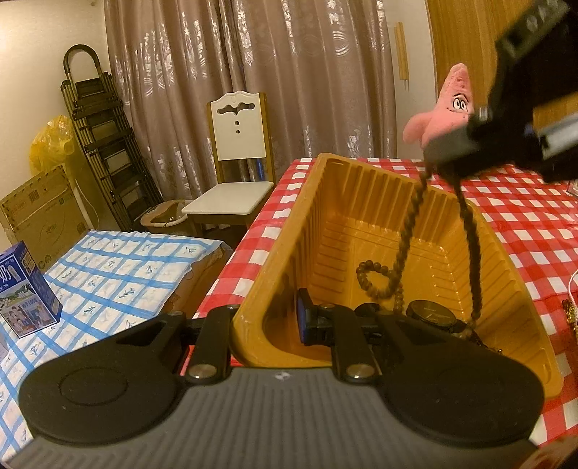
[request] Is the separation between point column 367, row 59 and the camera under 750 millimeters? Answer yes or no.
[reply] no
[request] From the camera, how far is point column 465, row 307? Answer in mm.
[reply] approximately 213 millimeters
[request] Quick one: depth of point column 313, row 245? Answer in mm.
[reply] approximately 216 millimeters
